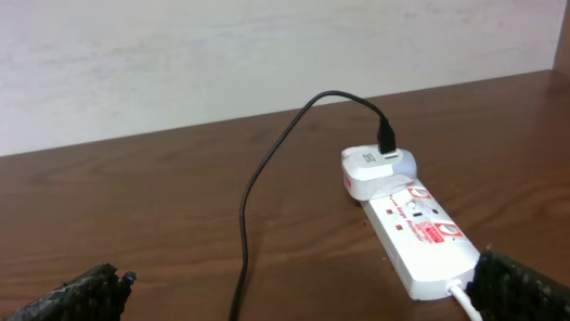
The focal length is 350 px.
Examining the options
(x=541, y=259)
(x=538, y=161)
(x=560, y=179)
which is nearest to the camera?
(x=541, y=259)

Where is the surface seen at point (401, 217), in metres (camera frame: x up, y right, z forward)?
(-0.052, 0.106, 0.318)

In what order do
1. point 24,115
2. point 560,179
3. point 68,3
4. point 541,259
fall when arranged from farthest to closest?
point 24,115
point 68,3
point 560,179
point 541,259

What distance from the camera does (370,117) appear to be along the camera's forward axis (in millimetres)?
561

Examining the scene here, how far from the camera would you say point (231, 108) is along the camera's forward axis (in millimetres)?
614

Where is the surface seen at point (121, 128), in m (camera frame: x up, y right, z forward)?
(0.055, -0.281, 0.606)

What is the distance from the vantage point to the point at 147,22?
0.530 meters

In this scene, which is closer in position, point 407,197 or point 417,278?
point 417,278

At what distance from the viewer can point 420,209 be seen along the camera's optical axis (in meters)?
0.323

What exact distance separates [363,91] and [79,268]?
1.643ft

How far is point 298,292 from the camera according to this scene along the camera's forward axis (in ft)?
0.966

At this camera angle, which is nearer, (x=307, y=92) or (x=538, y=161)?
(x=538, y=161)

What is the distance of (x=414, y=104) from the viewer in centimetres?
58.5

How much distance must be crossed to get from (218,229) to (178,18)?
1.119 feet

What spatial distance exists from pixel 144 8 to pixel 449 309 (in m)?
0.540

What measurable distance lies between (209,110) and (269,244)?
0.333m

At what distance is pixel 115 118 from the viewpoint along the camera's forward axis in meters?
0.596

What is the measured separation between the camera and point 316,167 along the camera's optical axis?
0.457m

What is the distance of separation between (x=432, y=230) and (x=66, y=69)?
567 mm

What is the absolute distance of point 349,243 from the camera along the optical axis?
33.6 cm

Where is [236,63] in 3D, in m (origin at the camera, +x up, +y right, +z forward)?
(0.158, -0.079, 0.576)

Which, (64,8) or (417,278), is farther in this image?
(64,8)

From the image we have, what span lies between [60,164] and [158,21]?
0.272 metres
